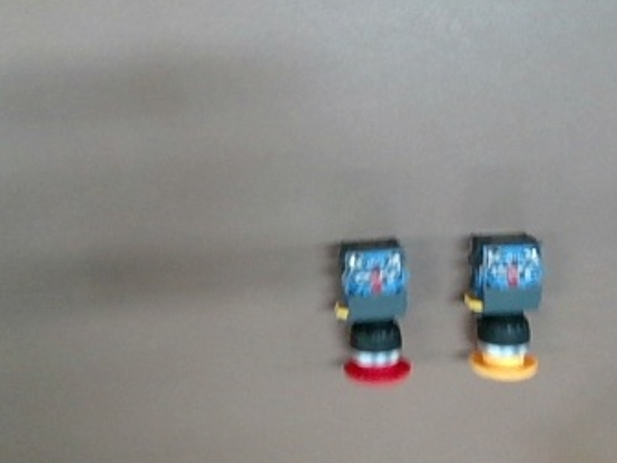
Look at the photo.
From the camera, how far is the spot at pixel (524, 458) (cm)?
=> around 44.2 cm
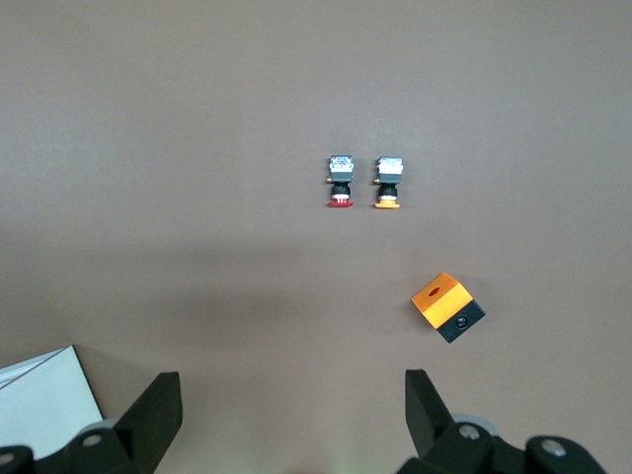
From the camera, how far is the spot at pixel (27, 364) (cm)?
=> around 61.4 cm
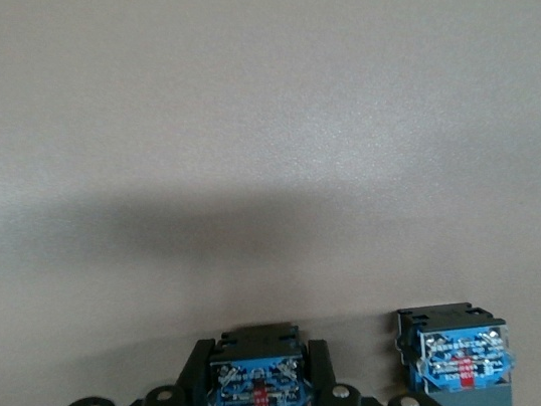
From the camera, how far is the spot at pixel (336, 75) (cm)?
=> around 15.8 cm
